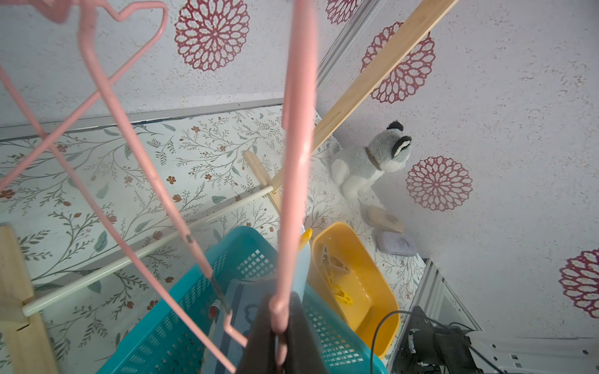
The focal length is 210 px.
Q1. What's the as-the-crow-flies distance from point (246, 89) to point (497, 35)? (in centimetres) Round it. Format: JSON
A1. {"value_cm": 64}

Q2. Estimate how far from the lens point (462, 357) is. (in centimetres) Round it. Format: JSON
A2. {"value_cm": 41}

Q3. Give the depth of point (205, 186) relative to the camera. (in centimetres) Round it. Format: JSON
A3. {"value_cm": 44}

